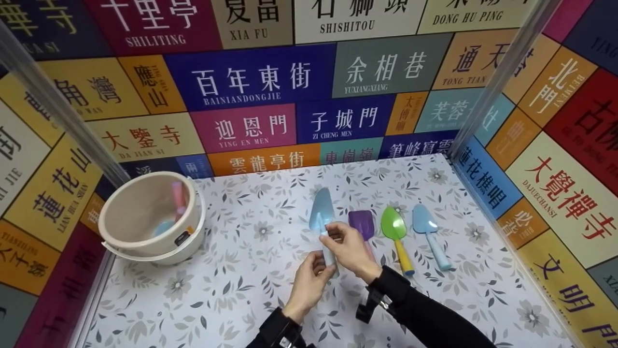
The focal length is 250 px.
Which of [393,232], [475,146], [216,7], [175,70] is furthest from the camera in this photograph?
[475,146]

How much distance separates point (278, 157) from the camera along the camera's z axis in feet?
2.970

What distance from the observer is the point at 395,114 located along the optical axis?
2.711 feet

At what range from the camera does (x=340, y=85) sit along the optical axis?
719mm

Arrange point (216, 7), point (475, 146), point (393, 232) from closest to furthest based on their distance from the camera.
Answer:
point (216, 7) < point (393, 232) < point (475, 146)

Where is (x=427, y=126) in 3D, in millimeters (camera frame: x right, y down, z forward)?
(433, -179, 884)

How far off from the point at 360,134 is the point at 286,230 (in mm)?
409

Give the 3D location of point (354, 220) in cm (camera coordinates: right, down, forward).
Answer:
(15.6, 12.7, 76.5)

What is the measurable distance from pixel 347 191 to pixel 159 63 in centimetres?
63.1

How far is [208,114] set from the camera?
0.738m

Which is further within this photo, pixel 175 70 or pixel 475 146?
pixel 475 146

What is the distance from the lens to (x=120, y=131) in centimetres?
74.3

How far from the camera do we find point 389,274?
0.456m

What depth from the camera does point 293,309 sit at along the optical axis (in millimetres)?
467

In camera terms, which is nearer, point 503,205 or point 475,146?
point 503,205

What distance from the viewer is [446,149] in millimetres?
978

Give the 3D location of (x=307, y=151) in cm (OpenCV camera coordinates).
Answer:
(1.7, -9.2, 89.8)

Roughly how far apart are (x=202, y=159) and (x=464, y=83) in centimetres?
86.2

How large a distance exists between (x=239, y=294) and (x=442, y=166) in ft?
2.604

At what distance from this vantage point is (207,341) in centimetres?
57.8

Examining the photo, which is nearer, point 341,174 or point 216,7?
point 216,7

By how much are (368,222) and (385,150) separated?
0.322m

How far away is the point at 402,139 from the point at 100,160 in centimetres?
99.7
